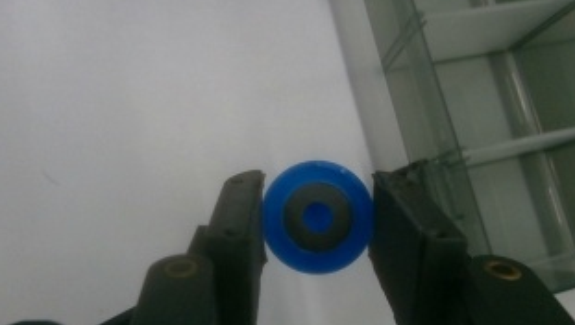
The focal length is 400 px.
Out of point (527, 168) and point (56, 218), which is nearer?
point (56, 218)

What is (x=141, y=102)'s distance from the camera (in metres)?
0.16

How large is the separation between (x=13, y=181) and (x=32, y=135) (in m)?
0.02

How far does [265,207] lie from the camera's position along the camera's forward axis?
0.09 metres

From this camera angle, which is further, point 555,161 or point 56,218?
point 555,161

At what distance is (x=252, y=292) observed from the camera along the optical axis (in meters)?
0.07

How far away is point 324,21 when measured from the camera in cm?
17.9

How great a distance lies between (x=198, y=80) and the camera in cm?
16.6

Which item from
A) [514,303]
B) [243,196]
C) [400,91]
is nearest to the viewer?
[514,303]

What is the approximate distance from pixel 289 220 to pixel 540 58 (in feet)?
0.49

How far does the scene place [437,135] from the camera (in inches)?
5.43

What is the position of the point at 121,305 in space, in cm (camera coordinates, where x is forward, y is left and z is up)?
(14.6, 6.2, -5.3)

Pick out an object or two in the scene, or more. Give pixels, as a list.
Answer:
- small blue ring (317,216)

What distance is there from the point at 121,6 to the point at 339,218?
140 millimetres

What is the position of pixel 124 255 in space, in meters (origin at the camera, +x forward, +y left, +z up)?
(0.149, 0.061, -0.035)

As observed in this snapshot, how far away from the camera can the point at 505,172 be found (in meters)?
0.18

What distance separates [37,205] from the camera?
14.9 centimetres

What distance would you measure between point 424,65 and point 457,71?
0.06m
